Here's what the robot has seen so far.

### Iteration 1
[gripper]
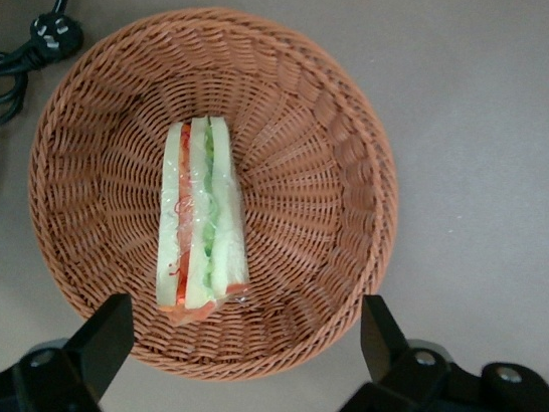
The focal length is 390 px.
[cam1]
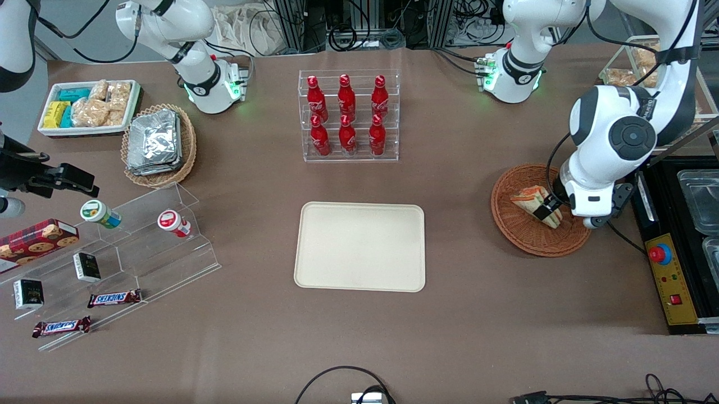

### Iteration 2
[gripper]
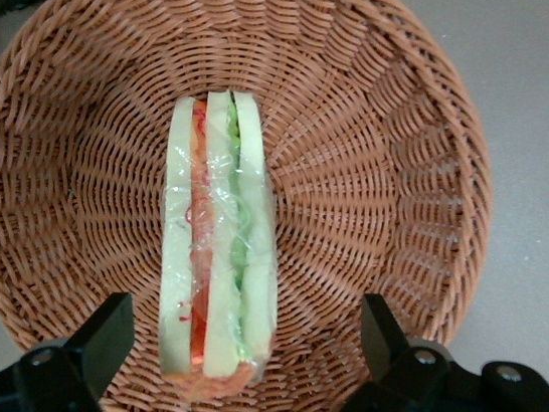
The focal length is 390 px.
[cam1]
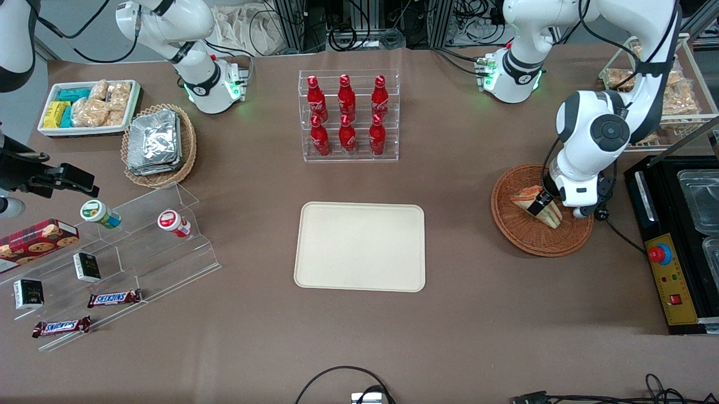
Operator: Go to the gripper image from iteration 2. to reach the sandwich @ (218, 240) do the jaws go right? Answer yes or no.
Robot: No.
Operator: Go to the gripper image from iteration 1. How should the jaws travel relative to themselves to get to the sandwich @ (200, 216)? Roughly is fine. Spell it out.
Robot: Left: forty millimetres, up: nine millimetres, forward: ninety-nine millimetres.
